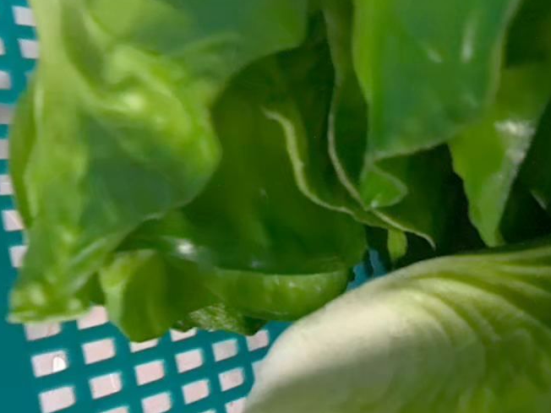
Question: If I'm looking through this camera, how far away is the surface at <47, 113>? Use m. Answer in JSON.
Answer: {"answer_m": 0.144}

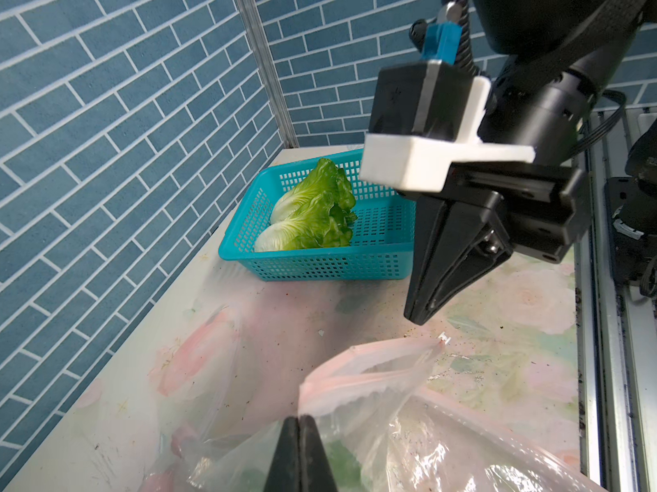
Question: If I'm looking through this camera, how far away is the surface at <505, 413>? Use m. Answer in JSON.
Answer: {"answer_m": 0.322}

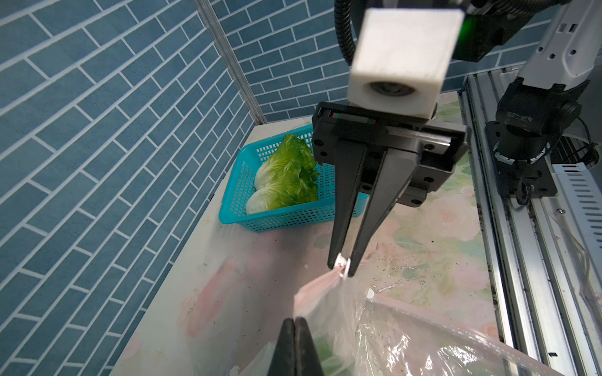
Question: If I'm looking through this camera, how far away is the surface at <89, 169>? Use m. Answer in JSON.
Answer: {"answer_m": 0.439}

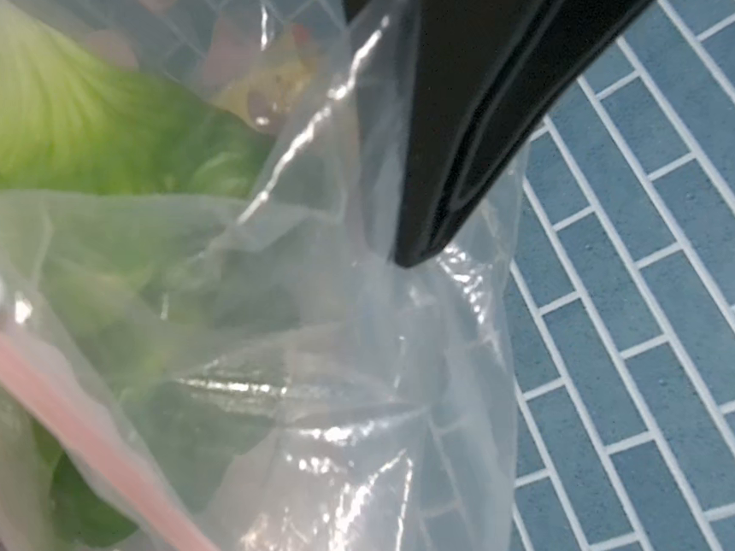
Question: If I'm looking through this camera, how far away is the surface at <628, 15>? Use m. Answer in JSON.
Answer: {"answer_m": 0.089}

